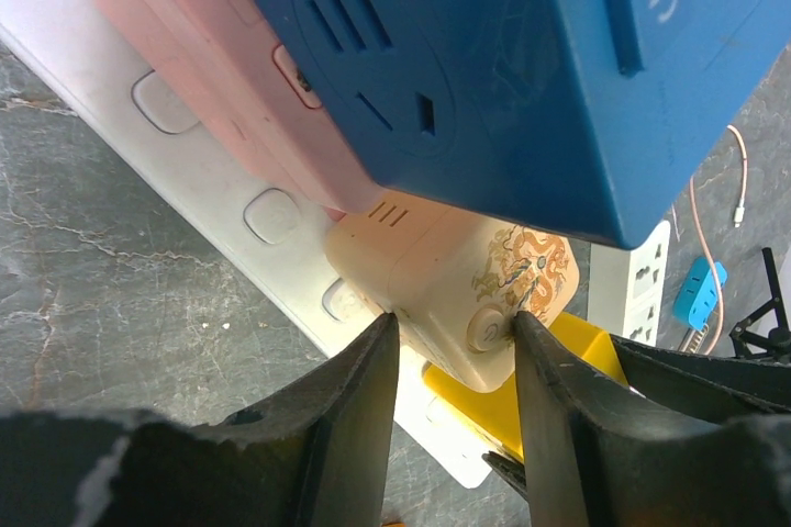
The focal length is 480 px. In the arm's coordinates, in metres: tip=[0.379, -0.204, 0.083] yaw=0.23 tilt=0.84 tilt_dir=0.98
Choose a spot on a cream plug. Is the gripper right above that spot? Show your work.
Cream plug: pixel (448, 269)
Spot straight below the gripper: (454, 324)
Gap right in the picture ~ -0.013 m
Gap up in the picture ~ 0.025 m
Picture right, in the arm's axes = (cos(yaw), sin(yaw)) = (cos(0.23), sin(0.23)) = (0.974, 0.228)
Picture up, in the arm's axes = (-sin(yaw), cos(yaw)) = (-0.228, 0.974)
Move = gap right * picture right + gap up * picture up = -0.013 * (0.974, 0.228) + 0.025 * (-0.228, 0.974) = (-0.018, 0.021) m
Goal = tip + move = (0.379, -0.204) + (-0.018, 0.021) = (0.361, -0.183) m
Distance to move = sqrt((-0.018)**2 + 0.021**2) = 0.028 m
Lined up (within 0.02 m)? 0.028 >= 0.02, so no
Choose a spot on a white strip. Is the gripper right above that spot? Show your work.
White strip: pixel (197, 175)
Spot straight below the gripper: (454, 324)
Gap right in the picture ~ -0.056 m
Gap up in the picture ~ 0.047 m
Picture right, in the arm's axes = (cos(yaw), sin(yaw)) = (cos(0.23), sin(0.23)) = (0.974, 0.228)
Picture up, in the arm's axes = (-sin(yaw), cos(yaw)) = (-0.228, 0.974)
Move = gap right * picture right + gap up * picture up = -0.056 * (0.974, 0.228) + 0.047 * (-0.228, 0.974) = (-0.065, 0.033) m
Goal = tip + move = (0.379, -0.204) + (-0.065, 0.033) = (0.314, -0.171) m
Distance to move = sqrt((-0.065)**2 + 0.033**2) = 0.073 m
Lined up (within 0.02 m)? 0.073 >= 0.02, so no
